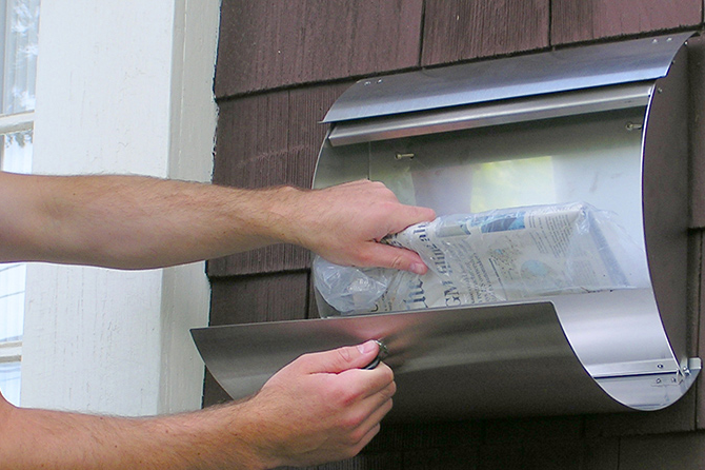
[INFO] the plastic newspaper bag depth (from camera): 1.86 m
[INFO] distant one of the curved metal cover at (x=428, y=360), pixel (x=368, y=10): pixel (x=368, y=10)
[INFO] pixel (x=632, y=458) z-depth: 1.93 m
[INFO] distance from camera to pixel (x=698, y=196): 1.95 m
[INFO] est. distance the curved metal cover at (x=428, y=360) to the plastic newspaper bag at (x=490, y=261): 0.13 m
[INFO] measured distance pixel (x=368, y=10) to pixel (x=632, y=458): 0.67 m
